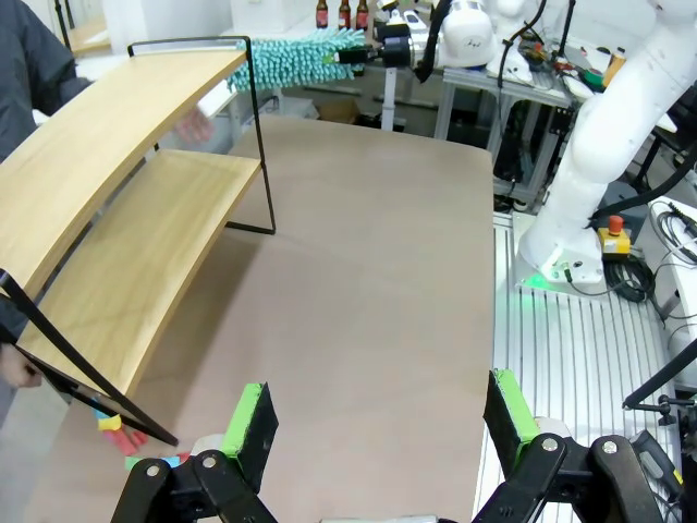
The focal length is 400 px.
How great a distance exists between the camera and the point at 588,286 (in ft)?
2.674

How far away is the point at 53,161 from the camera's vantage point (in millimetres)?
292

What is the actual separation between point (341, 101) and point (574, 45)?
5.872 ft

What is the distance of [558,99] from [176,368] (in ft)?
6.300

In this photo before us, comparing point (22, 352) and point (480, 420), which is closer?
point (22, 352)

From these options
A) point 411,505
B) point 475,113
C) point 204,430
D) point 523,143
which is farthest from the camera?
point 475,113

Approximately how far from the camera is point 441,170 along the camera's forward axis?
0.848 m

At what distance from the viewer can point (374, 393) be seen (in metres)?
0.524

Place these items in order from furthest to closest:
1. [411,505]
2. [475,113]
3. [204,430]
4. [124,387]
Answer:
[475,113], [204,430], [411,505], [124,387]

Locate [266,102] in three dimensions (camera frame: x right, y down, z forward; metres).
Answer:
(-0.480, -0.925, 2.059)

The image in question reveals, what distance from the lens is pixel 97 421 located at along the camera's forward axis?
1.535ft

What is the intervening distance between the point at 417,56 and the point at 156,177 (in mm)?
537

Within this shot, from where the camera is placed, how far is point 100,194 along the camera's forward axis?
26.8cm

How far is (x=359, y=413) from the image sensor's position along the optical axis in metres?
0.506

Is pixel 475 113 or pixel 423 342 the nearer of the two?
pixel 423 342

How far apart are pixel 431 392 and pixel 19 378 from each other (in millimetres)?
565

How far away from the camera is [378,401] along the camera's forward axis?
517mm

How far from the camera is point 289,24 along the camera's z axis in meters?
1.734

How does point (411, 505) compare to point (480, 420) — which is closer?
point (411, 505)

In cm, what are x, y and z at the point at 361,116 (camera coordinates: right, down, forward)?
(6.5, -107.4, 266.5)

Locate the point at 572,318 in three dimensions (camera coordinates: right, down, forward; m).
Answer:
(0.484, 0.112, 0.773)

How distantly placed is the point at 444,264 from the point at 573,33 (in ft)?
12.542

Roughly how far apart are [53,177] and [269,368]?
379mm
